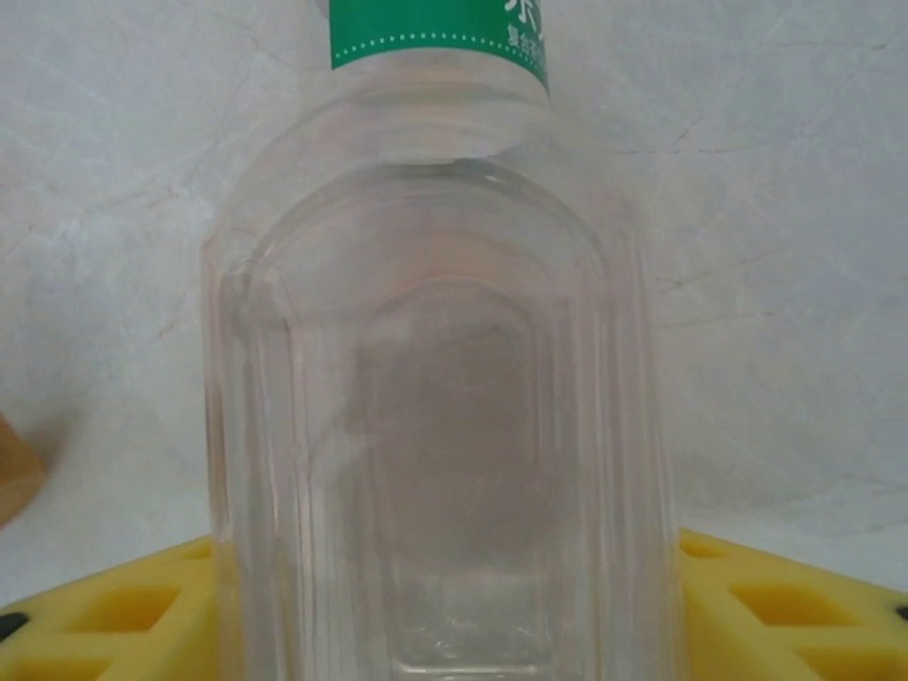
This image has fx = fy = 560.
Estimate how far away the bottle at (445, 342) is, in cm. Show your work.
True size ≈ 9.6 cm
Edges: (206, 356), (647, 332)
Size in pixels = √((647 − 206)² + (356 − 332)²) = 442 px
Depth = focal length × true size ÷ size in pixels = 560 × 9.6 ÷ 442 = 12.2 cm
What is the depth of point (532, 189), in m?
0.12
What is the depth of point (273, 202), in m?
0.12
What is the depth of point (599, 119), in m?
0.12
